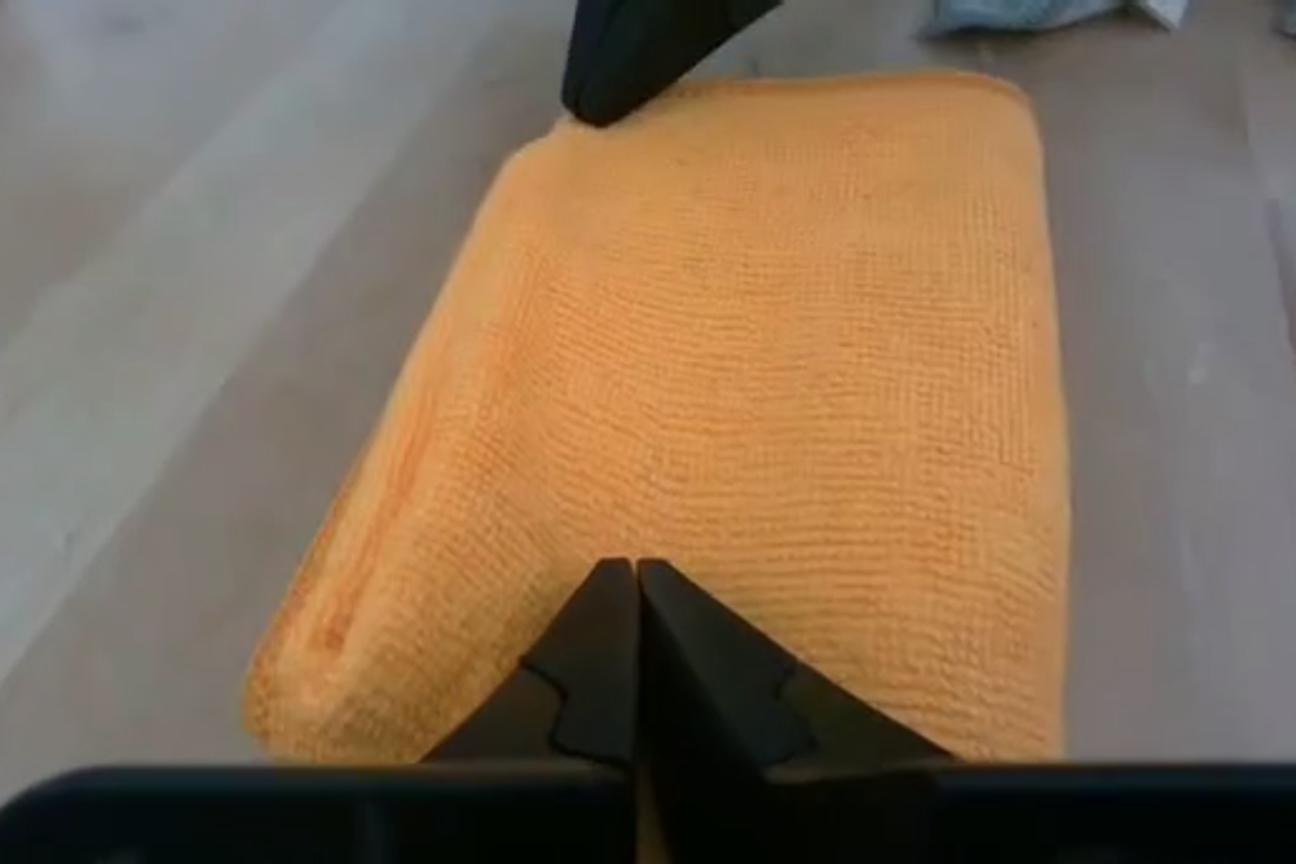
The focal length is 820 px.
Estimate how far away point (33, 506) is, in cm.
13.6
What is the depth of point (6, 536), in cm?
13.3
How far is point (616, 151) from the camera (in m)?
0.172
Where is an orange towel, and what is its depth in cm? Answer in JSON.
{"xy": [732, 375], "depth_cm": 13.5}
